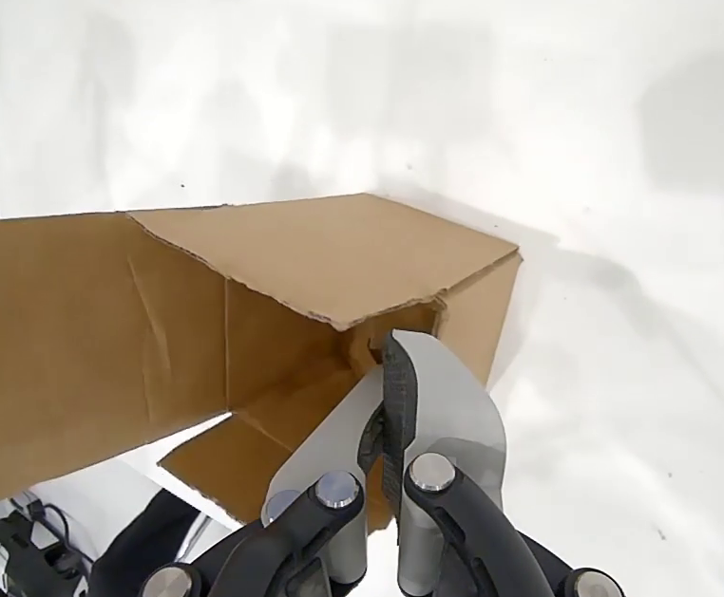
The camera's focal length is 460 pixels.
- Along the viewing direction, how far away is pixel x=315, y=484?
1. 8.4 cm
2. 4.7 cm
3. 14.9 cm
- 1. 8.4 cm
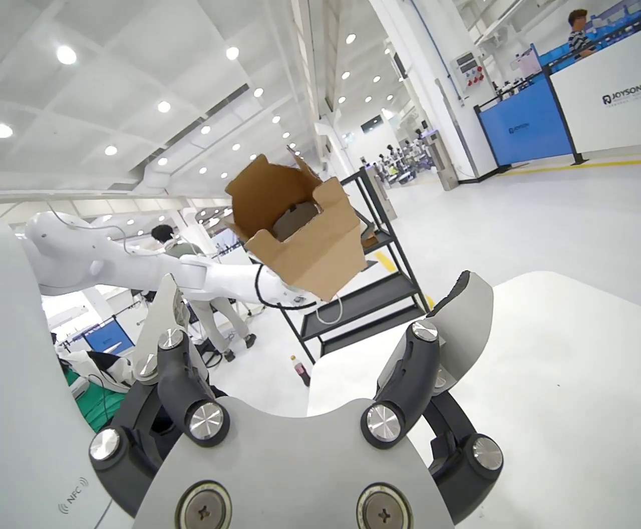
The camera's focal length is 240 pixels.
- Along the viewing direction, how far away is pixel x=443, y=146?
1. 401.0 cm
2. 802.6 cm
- 1. 401.0 cm
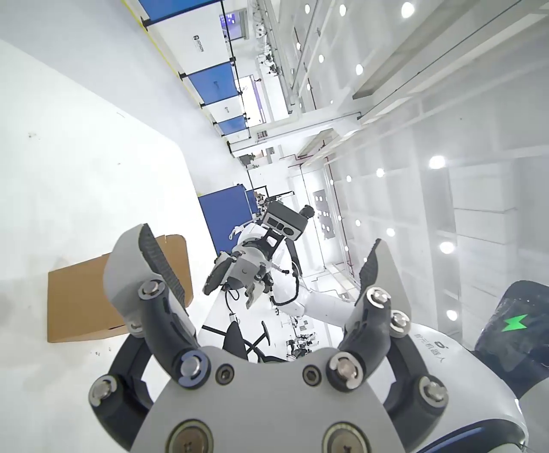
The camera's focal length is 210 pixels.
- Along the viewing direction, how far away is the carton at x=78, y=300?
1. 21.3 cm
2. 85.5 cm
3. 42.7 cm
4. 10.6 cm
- 1. 21.3 cm
